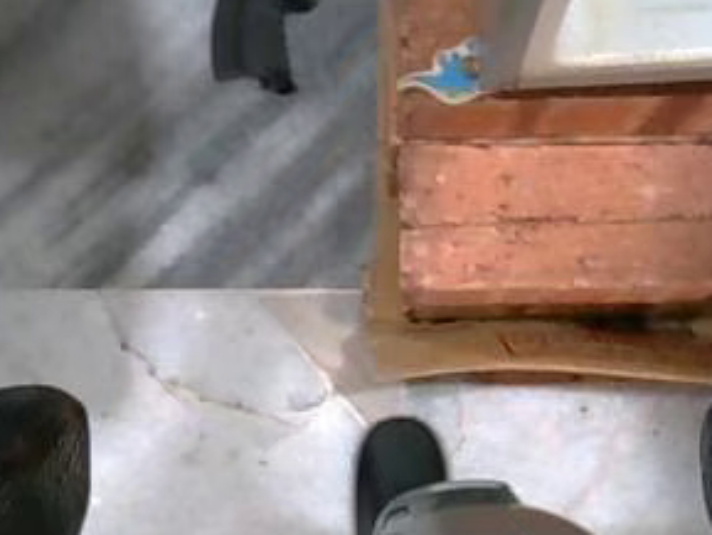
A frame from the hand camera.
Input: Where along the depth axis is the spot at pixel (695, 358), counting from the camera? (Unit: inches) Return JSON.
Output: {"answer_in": 26.2}
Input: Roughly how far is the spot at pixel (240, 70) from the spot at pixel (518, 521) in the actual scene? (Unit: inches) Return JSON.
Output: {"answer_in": 19.8}
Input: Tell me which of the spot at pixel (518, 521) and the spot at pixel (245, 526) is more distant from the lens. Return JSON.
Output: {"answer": "spot at pixel (245, 526)"}
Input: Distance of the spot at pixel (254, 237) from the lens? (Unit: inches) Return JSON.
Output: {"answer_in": 28.9}
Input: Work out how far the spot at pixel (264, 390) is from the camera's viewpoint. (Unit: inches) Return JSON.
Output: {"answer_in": 27.9}
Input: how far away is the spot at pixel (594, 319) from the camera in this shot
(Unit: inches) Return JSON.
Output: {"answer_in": 27.8}
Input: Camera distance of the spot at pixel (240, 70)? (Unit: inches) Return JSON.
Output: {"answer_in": 30.0}
